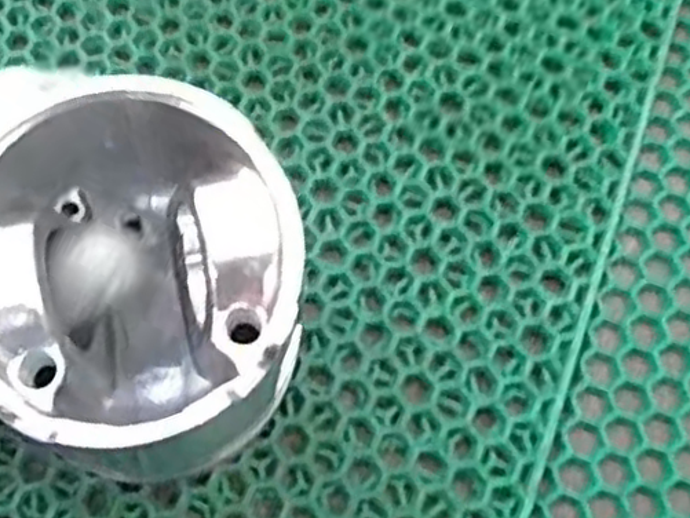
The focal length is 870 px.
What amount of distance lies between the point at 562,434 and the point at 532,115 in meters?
0.113

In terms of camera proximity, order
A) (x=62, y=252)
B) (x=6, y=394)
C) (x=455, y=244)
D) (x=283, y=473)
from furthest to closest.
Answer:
(x=455, y=244) → (x=283, y=473) → (x=62, y=252) → (x=6, y=394)

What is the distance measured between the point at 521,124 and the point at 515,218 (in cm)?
3.7

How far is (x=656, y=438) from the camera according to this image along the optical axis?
0.990ft

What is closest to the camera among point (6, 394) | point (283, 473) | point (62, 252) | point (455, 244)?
point (6, 394)

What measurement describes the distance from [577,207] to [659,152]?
41mm

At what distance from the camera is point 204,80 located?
0.327m

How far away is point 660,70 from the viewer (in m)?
0.346

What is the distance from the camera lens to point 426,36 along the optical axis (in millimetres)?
341

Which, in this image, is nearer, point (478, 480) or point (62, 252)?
point (62, 252)

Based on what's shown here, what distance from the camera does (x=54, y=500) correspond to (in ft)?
0.898

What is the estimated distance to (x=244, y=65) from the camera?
13.03 inches

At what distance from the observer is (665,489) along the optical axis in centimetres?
29.7

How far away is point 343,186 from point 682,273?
0.384 feet

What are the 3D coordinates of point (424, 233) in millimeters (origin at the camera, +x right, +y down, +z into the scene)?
(27, -10, 315)

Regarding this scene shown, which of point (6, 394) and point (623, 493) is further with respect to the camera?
point (623, 493)

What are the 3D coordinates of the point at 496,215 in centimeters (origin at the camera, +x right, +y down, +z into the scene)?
(5.2, -1.6, 31.9)

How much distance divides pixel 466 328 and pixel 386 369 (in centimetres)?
3.0

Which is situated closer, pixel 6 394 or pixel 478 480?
pixel 6 394

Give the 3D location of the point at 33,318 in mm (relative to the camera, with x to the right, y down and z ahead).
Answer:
(-78, 15, 214)

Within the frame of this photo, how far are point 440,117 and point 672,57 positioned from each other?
9.5 cm

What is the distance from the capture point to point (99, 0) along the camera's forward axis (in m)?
0.335

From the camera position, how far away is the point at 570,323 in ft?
1.014
